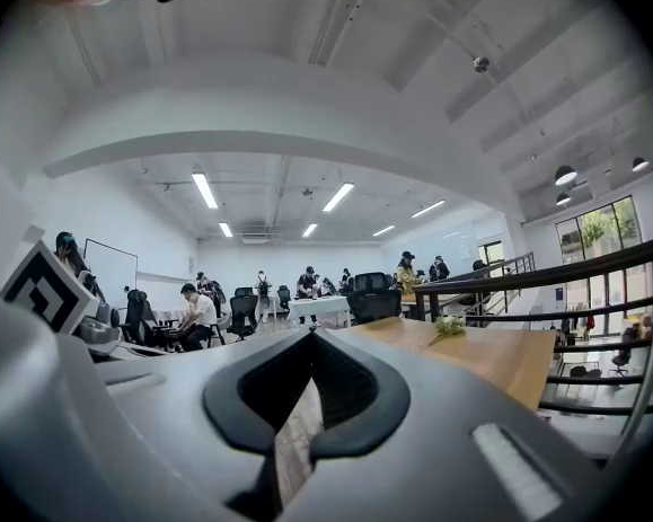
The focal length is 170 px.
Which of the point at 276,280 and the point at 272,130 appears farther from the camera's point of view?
the point at 276,280

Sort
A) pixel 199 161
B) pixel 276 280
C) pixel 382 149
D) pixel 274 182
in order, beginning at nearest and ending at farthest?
pixel 382 149
pixel 199 161
pixel 274 182
pixel 276 280

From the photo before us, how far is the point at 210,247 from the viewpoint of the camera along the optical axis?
5505mm

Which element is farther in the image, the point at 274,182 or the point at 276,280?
the point at 276,280

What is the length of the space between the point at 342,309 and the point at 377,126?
10.938 feet

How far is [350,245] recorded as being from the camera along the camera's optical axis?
21.940ft

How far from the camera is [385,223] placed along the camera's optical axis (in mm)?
6554

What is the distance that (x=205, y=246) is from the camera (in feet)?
17.926

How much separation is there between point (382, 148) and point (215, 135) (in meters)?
1.383

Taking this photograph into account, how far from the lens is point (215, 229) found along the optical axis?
543.0 cm

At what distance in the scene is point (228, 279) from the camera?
559.9cm

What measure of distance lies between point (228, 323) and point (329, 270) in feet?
14.427

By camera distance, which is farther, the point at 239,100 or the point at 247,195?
the point at 247,195

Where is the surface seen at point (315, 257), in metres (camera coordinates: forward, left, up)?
(6.412, 0.425, 0.127)

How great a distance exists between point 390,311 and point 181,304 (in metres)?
5.826

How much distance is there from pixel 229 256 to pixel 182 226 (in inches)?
76.71

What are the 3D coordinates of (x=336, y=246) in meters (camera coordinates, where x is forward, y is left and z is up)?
(6.566, -0.396, 0.567)

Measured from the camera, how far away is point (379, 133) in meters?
1.367

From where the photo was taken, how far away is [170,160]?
6.685ft

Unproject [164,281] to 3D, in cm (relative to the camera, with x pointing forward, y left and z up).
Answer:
(345.6, 431.4, -62.4)

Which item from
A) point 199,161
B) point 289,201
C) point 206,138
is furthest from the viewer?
point 289,201

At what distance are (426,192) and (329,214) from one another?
3417 mm

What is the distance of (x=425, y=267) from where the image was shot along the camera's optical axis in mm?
5536
